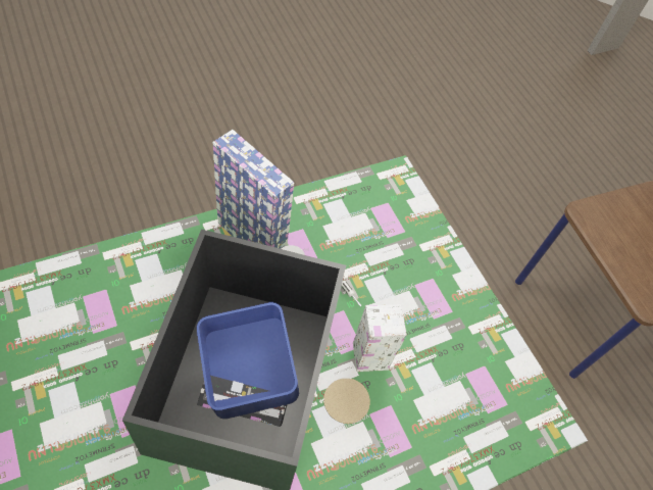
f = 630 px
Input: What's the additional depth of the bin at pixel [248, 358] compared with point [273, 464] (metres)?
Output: 0.17
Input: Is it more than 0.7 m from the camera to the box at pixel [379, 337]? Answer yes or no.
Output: Yes.
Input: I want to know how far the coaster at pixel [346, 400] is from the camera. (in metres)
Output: 1.33
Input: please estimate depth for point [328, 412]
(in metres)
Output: 1.31
